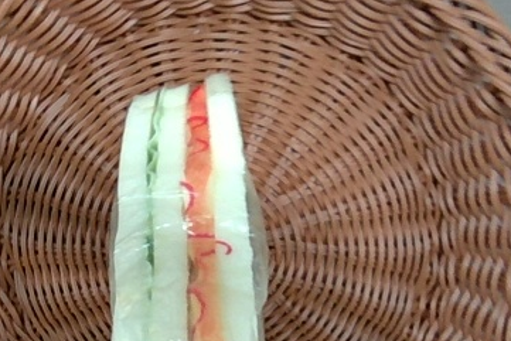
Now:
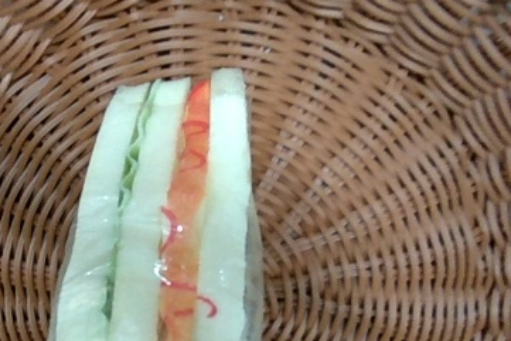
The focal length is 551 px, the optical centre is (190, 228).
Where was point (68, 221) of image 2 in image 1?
[97, 206]
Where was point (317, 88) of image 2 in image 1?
[279, 76]
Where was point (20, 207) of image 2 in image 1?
[56, 200]
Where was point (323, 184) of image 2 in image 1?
[292, 151]
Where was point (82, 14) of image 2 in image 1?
[89, 42]
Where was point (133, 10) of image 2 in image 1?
[128, 34]
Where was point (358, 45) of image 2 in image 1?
[307, 39]
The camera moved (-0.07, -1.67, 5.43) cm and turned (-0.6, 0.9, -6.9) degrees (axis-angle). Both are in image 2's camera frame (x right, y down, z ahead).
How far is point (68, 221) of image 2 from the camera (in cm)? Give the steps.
In image 1: (97, 206)
Lens distortion: small
With the camera's turn undone = (97, 206) rotated by (0.6, -0.9, 6.9) degrees = (92, 189)
Parallax in y = 189 - 221 = -32 px
Pixels from centre = 189 - 228 = -39 px
Depth = (focal length * move down - pixels from centre * move ahead) / parallax = (551 * (-1.67) - (-39) * 5.43) / (-32) = (-920.17 - (-211.77)) / (-32) = -708.4 / (-32) = 22.1 cm
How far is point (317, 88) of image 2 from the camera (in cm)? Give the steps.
In image 1: (279, 76)
Lens distortion: small
With the camera's turn undone = (279, 76) rotated by (0.6, -0.9, 6.9) degrees = (288, 81)
Parallax in x = 288 - 317 = -29 px
Pixels from centre = 288 - 190 = 98 px
Depth = (focal length * move right - pixels from centre * move ahead) / parallax = (551 * (-0.07) - 98 * 5.43) / (-29) = (-38.57 - 532.14) / (-29) = -570.71 / (-29) = 19.7 cm
